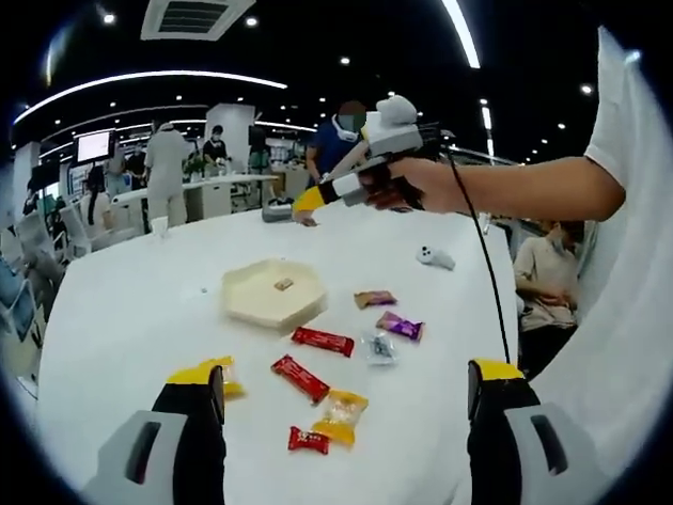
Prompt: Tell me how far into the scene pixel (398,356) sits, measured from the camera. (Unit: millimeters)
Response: Around 322 mm.

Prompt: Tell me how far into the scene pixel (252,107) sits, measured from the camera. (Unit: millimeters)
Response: Around 4825 mm.

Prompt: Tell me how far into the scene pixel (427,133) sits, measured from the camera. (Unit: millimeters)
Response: Around 1775 mm.

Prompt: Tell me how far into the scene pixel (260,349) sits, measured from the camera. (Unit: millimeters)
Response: Around 311 mm.

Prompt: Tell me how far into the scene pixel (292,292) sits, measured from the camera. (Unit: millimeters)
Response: Around 461 mm.

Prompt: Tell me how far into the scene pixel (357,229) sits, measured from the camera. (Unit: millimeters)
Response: Around 936 mm.

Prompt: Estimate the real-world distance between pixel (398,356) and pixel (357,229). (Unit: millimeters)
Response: Around 667 mm.

